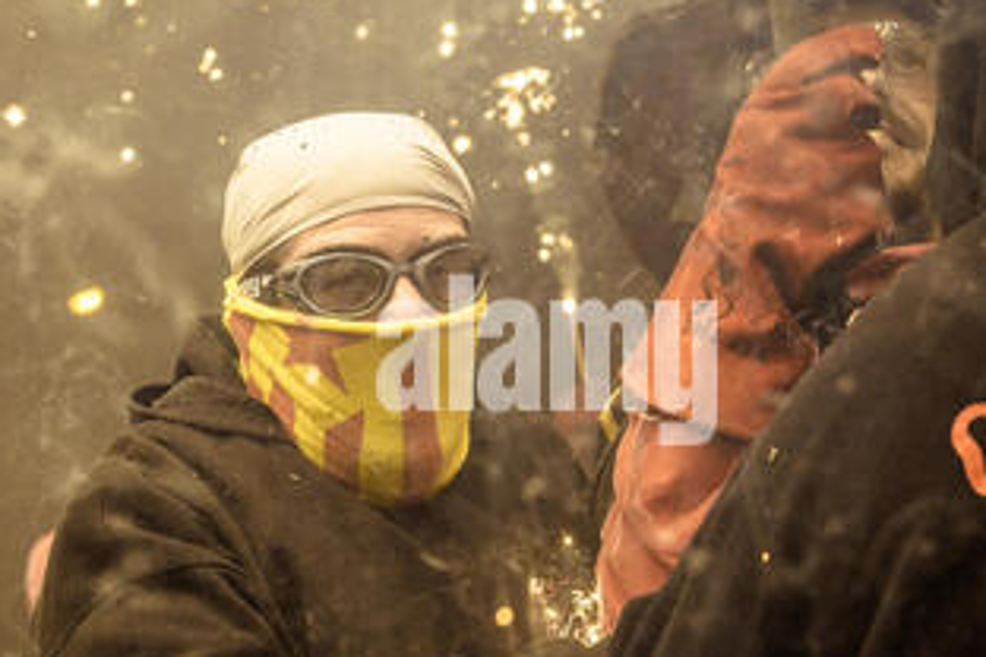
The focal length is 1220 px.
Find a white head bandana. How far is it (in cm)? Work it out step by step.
Position in the image: (336, 178)
Edges: (225, 206), (450, 153)
Span in the image = sqrt((450 - 225)^2 + (206 - 153)^2) = 231 px
Physical span: about 18.4 cm
Distance from the camera = focal length * physical span / span in the image = 1220 * 18.4 / 231 = 97.2 cm
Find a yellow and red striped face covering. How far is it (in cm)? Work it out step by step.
Position in the image: (355, 390)
Edges: (225, 326), (469, 440)
Span in the image = sqrt((469 - 225)^2 + (440 - 326)^2) = 269 px
Physical span: about 19.9 cm
Distance from the camera = focal length * physical span / span in the image = 1220 * 19.9 / 269 = 90.3 cm
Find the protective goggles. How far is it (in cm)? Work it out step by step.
Position in the image: (374, 279)
Edges: (244, 292), (491, 270)
Span in the image = sqrt((491 - 244)^2 + (292 - 270)^2) = 248 px
Physical span: about 18.7 cm
Distance from the camera = focal length * physical span / span in the image = 1220 * 18.7 / 248 = 92.0 cm
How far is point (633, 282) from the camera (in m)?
0.977
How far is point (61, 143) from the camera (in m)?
0.953
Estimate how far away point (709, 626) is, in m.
0.668
